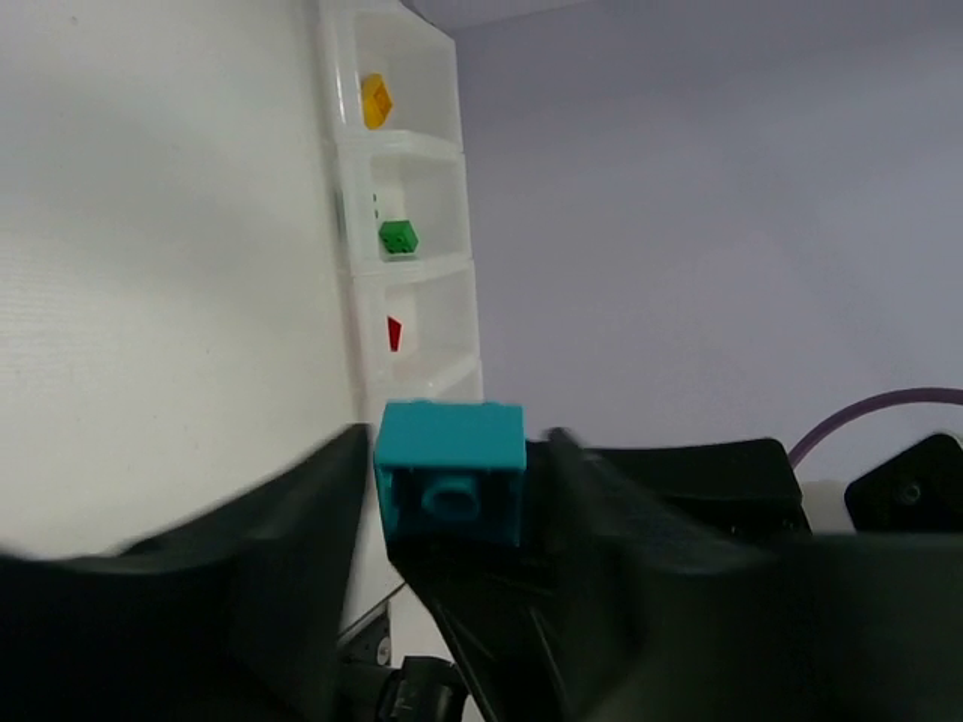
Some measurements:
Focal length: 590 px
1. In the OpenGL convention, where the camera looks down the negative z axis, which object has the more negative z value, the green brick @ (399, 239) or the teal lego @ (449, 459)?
the green brick
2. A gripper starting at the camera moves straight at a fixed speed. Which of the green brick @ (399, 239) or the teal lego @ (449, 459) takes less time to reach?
the teal lego
